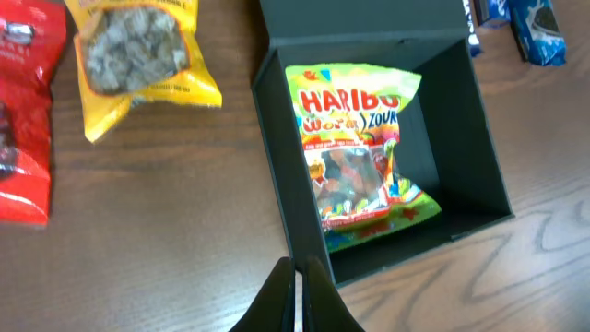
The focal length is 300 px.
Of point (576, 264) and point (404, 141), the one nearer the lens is point (404, 141).
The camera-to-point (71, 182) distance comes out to 233 mm.
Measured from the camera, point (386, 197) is 282 mm away.
